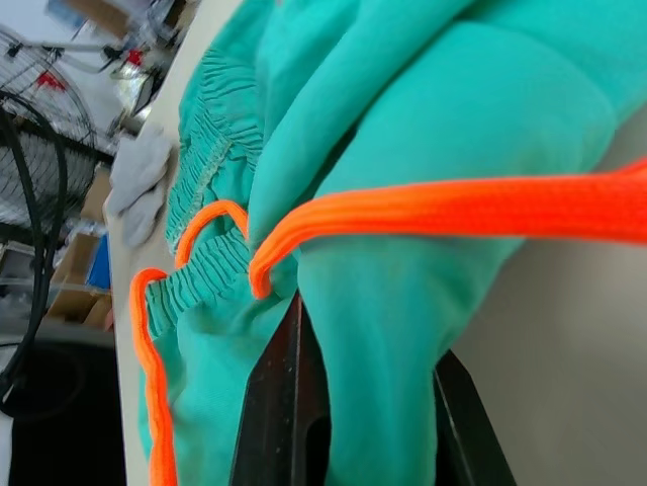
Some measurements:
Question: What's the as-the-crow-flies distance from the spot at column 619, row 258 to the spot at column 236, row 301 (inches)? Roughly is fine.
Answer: It's about 4 in.

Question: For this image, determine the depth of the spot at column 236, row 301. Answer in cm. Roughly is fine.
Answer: The depth is 12 cm.

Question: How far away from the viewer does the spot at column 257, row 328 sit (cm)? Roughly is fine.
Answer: Somewhere near 10 cm.

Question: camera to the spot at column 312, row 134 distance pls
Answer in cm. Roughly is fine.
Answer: About 8 cm.

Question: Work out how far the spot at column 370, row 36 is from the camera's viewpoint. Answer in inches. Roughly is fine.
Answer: Close to 3 in.

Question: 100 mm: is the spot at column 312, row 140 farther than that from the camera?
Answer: No.

